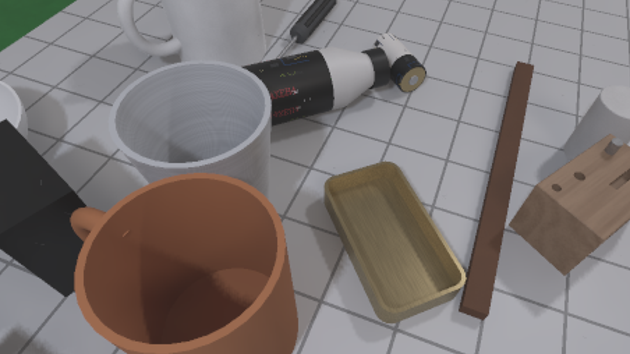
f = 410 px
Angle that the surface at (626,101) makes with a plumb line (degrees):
90
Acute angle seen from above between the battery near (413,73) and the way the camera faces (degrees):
22
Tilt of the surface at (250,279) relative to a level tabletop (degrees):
1
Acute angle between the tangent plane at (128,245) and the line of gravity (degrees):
0
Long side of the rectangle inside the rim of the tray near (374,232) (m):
0.095
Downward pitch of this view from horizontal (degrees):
51
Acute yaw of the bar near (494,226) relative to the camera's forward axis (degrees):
25
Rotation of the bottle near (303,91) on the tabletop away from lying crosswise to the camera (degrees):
21
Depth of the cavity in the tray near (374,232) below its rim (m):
0.015
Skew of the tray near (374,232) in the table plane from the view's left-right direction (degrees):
70
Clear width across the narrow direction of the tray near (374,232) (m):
0.049
